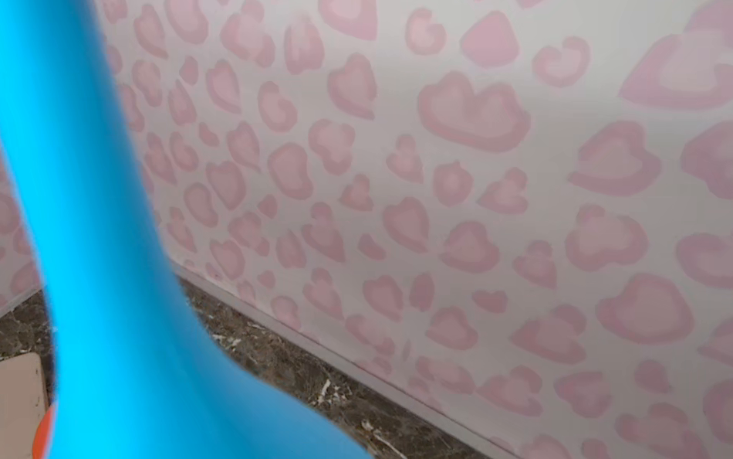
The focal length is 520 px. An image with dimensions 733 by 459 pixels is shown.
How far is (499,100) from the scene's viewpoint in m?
0.51

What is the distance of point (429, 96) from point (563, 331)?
0.26 metres

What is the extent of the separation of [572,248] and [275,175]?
1.128 ft

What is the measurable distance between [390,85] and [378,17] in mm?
61

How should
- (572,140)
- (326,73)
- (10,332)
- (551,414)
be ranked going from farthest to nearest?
(10,332), (551,414), (326,73), (572,140)

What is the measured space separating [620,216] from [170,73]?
536mm

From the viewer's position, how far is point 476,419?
2.298ft

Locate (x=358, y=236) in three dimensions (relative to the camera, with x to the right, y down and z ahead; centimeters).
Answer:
(-1.6, 1.0, 65.5)

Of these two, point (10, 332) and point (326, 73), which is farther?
point (10, 332)

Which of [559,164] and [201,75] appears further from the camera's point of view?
[201,75]

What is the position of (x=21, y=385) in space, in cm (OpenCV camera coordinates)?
(-45.2, 19.2, 58.9)

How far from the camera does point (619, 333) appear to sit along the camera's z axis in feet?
1.84

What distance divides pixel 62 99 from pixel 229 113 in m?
0.66

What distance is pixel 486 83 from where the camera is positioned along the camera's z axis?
510 millimetres

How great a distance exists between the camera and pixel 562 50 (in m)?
0.47

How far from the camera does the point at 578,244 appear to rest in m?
0.54

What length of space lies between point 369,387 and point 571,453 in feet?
0.79

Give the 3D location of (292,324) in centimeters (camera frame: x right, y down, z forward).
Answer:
(-11.7, 13.8, 78.8)

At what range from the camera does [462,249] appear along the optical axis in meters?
0.60

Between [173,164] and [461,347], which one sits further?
[173,164]

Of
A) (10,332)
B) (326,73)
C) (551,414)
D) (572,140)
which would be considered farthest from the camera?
(10,332)

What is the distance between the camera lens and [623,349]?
56.6 centimetres

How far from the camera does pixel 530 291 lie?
582 mm
